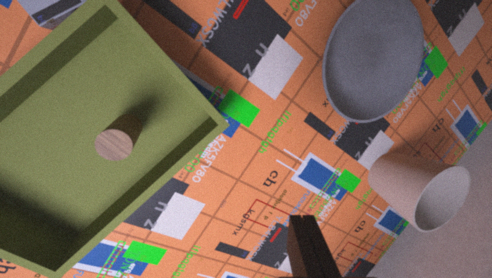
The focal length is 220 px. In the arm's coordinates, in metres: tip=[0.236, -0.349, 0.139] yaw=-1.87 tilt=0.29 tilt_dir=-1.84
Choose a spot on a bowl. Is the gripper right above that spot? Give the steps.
Bowl: pixel (372, 58)
Going straight down, the gripper lands at: (235, 145)
Gap right in the image ≈ 0.161 m
Gap up in the image ≈ 0.090 m
Image right, in the arm's axes = (cos(yaw), sin(yaw)) = (cos(-1.87), sin(-1.87)) = (-0.295, -0.956)
Image up, in the arm's axes = (-sin(yaw), cos(yaw)) = (0.956, -0.295)
Move = gap right * image right + gap up * image up = 0.161 * (-0.295, -0.956) + 0.090 * (0.956, -0.295) = (0.039, -0.180) m
Goal = tip + move = (0.236, -0.349) + (0.039, -0.180) = (0.275, -0.529) m
Distance to move = sqrt(0.039^2 + (-0.180)^2) = 0.184 m
Lined up (within 0.02 m)? 0.184 >= 0.02, so no
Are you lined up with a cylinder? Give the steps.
Cylinder: pixel (119, 138)
Going straight down, the gripper lands at: (235, 145)
Gap right in the image ≈ -0.095 m
Gap up in the image ≈ 0.034 m
Image right, in the arm's axes = (cos(yaw), sin(yaw)) = (cos(-1.87), sin(-1.87)) = (-0.295, -0.956)
Image up, in the arm's axes = (-sin(yaw), cos(yaw)) = (0.956, -0.295)
Move = gap right * image right + gap up * image up = -0.095 * (-0.295, -0.956) + 0.034 * (0.956, -0.295) = (0.061, 0.081) m
Goal = tip + move = (0.236, -0.349) + (0.061, 0.081) = (0.297, -0.268) m
Distance to move = sqrt(0.061^2 + 0.081^2) = 0.101 m
Lined up (within 0.02 m)? 0.101 >= 0.02, so no
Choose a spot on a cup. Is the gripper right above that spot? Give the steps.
Cup: pixel (411, 183)
Going straight down, the gripper lands at: (235, 145)
Gap right in the image ≈ 0.189 m
Gap up in the image ≈ -0.043 m
Image right, in the arm's axes = (cos(yaw), sin(yaw)) = (cos(-1.87), sin(-1.87)) = (-0.295, -0.956)
Image up, in the arm's axes = (-sin(yaw), cos(yaw)) = (0.956, -0.295)
Move = gap right * image right + gap up * image up = 0.189 * (-0.295, -0.956) + (-0.043) * (0.956, -0.295) = (-0.097, -0.168) m
Goal = tip + move = (0.236, -0.349) + (-0.097, -0.168) = (0.139, -0.517) m
Distance to move = sqrt((-0.097)^2 + (-0.168)^2) = 0.194 m
Lined up (within 0.02 m)? 0.194 >= 0.02, so no
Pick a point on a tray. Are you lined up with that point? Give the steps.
Tray: pixel (65, 124)
Going straight down, the gripper lands at: (235, 145)
Gap right in the image ≈ -0.146 m
Gap up in the image ≈ 0.035 m
Image right, in the arm's axes = (cos(yaw), sin(yaw)) = (cos(-1.87), sin(-1.87)) = (-0.295, -0.956)
Image up, in the arm's axes = (-sin(yaw), cos(yaw)) = (0.956, -0.295)
Move = gap right * image right + gap up * image up = -0.146 * (-0.295, -0.956) + 0.035 * (0.956, -0.295) = (0.077, 0.129) m
Goal = tip + move = (0.236, -0.349) + (0.077, 0.129) = (0.313, -0.220) m
Distance to move = sqrt(0.077^2 + 0.129^2) = 0.150 m
Lined up (within 0.02 m)? 0.150 >= 0.02, so no
